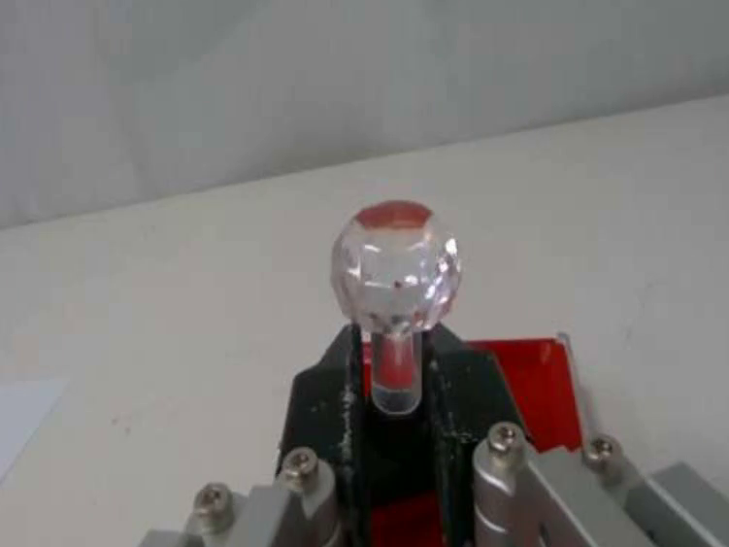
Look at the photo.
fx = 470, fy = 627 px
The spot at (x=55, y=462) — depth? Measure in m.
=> roughly 0.191 m
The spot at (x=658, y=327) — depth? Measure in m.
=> roughly 0.195 m
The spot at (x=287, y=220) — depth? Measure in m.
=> roughly 0.308 m
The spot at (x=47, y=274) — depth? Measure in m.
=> roughly 0.307 m
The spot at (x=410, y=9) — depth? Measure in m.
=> roughly 0.305 m
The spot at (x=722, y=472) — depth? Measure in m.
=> roughly 0.146 m
